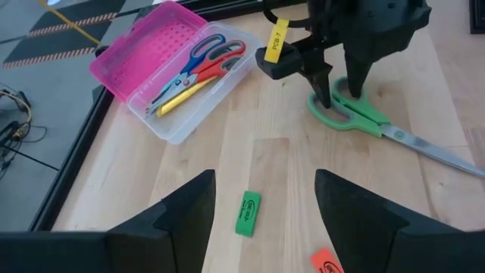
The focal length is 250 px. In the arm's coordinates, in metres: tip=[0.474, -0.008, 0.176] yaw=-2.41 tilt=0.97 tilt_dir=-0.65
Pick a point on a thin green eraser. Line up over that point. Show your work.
Thin green eraser: at (251, 198)
Spot straight below the gripper: (303, 250)
Offset right in the picture ≈ -0.051 m
Offset up in the picture ≈ 0.058 m
Picture right, in the arm's axes = (cos(yaw), sin(yaw)) = (cos(-2.41), sin(-2.41)) = (-0.744, -0.668)
Picture up, in the arm's axes = (-sin(yaw), cos(yaw)) = (0.668, -0.744)
Move = offset right × picture right + offset up × picture up = -0.051 × (-0.744, -0.668) + 0.058 × (0.668, -0.744) = (0.077, -0.009) m
Goal = tip + move = (0.474, -0.008) + (0.077, -0.009) = (0.551, -0.017) m
Distance to move = √(0.077² + (-0.009)²) = 0.078 m
Lined up before moving (within 0.02 m)? 0.078 ≥ 0.02, so no
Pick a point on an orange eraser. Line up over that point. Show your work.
Orange eraser: at (327, 258)
Spot straight below the gripper: (303, 250)
Offset right in the picture ≈ 0.023 m
Offset up in the picture ≈ -0.011 m
Picture right, in the arm's axes = (cos(yaw), sin(yaw)) = (cos(-2.41), sin(-2.41)) = (-0.744, -0.668)
Picture up, in the arm's axes = (-sin(yaw), cos(yaw)) = (0.668, -0.744)
Move = offset right × picture right + offset up × picture up = 0.023 × (-0.744, -0.668) + (-0.011) × (0.668, -0.744) = (-0.024, -0.007) m
Goal = tip + move = (0.474, -0.008) + (-0.024, -0.007) = (0.450, -0.015) m
Distance to move = √((-0.024)² + (-0.007)²) = 0.025 m
Lined up before moving (within 0.02 m)? 0.025 ≥ 0.02, so no
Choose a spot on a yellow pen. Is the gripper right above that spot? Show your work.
Yellow pen: at (172, 103)
Spot straight below the gripper: (303, 250)
Offset right in the picture ≈ -0.177 m
Offset up in the picture ≈ 0.226 m
Picture right, in the arm's axes = (cos(yaw), sin(yaw)) = (cos(-2.41), sin(-2.41)) = (-0.744, -0.668)
Picture up, in the arm's axes = (-sin(yaw), cos(yaw)) = (0.668, -0.744)
Move = offset right × picture right + offset up × picture up = -0.177 × (-0.744, -0.668) + 0.226 × (0.668, -0.744) = (0.283, -0.050) m
Goal = tip + move = (0.474, -0.008) + (0.283, -0.050) = (0.757, -0.058) m
Distance to move = √(0.283² + (-0.050)²) = 0.287 m
Lined up (within 0.02 m)? 0.287 ≥ 0.02, so no
